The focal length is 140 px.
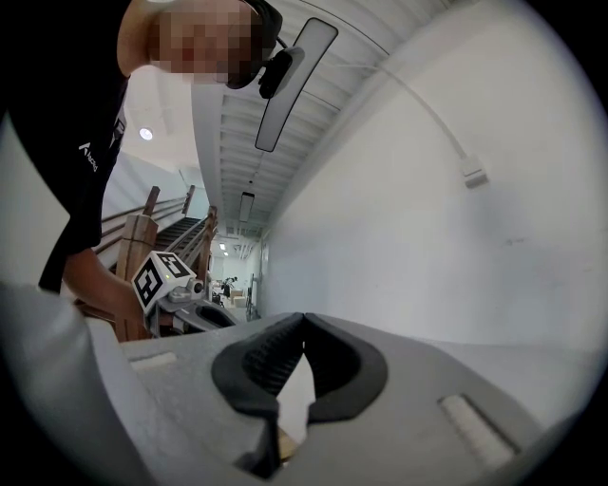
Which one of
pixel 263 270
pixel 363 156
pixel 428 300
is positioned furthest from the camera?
pixel 263 270

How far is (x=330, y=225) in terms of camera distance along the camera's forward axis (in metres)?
1.155

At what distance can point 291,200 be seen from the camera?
87.43 inches

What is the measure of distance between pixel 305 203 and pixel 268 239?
203.7 centimetres

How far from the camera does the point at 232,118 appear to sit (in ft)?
4.065

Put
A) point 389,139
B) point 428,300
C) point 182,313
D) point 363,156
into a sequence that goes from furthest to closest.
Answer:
1. point 363,156
2. point 389,139
3. point 428,300
4. point 182,313

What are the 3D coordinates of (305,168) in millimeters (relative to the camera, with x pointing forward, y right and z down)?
(1853, -3, -1014)

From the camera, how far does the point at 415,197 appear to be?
544 mm

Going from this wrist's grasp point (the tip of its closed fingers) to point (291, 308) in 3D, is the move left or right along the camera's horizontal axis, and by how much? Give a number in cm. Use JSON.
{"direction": "left", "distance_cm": 16.9}

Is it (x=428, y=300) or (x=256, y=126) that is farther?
(x=256, y=126)

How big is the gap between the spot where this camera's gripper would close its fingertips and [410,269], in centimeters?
63.2

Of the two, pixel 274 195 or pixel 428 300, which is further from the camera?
pixel 274 195

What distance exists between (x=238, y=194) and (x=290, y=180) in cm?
117.2

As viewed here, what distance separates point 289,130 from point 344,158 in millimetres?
910

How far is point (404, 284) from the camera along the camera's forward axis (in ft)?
1.800

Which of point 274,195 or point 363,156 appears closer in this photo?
point 363,156

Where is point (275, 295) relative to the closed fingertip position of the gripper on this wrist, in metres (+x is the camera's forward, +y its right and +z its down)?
(2.168, -0.486, 0.844)

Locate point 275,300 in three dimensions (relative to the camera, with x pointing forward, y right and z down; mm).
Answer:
(2262, -494, 977)

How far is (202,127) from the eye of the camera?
110.7 centimetres

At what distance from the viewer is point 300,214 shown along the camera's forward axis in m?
1.777

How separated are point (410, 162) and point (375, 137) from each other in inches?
14.74

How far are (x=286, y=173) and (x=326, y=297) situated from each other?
1.999 m

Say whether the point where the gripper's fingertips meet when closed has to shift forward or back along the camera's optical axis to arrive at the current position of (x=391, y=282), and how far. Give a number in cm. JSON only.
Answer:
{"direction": "forward", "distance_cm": 50.1}

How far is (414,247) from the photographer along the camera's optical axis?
20.93 inches

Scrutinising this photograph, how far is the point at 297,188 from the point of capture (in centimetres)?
201.5

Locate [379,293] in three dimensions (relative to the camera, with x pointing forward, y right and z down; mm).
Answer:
(657, 374, 264)

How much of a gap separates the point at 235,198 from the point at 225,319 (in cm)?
325.9
